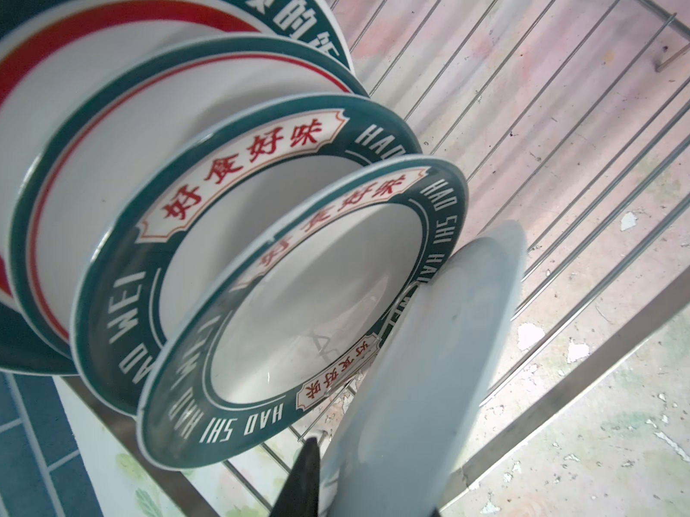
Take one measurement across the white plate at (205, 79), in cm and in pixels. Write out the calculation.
Real size ≈ 12.5 cm
Edge pixels: (10, 285), (289, 40)
Apparent size = √((289 − 10)² + (285 − 40)²) = 371 px
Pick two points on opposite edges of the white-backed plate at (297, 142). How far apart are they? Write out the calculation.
Real size ≈ 12.4 cm
Edge pixels: (74, 357), (359, 96)
Apparent size = √((359 − 74)² + (357 − 96)²) = 386 px
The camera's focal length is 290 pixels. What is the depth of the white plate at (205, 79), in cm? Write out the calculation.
Depth = focal length × real size / apparent size = 290 × 12.5 / 371 = 9.8 cm
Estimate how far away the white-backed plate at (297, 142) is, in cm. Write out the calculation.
Depth = focal length × real size / apparent size = 290 × 12.4 / 386 = 9.3 cm
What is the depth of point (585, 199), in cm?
21.1
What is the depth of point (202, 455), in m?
0.135
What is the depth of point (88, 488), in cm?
37.1
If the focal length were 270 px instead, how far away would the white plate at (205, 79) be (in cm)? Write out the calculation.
Depth = focal length × real size / apparent size = 270 × 12.5 / 371 = 9.1 cm
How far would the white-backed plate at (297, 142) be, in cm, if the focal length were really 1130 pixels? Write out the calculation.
Depth = focal length × real size / apparent size = 1130 × 12.4 / 386 = 36.3 cm
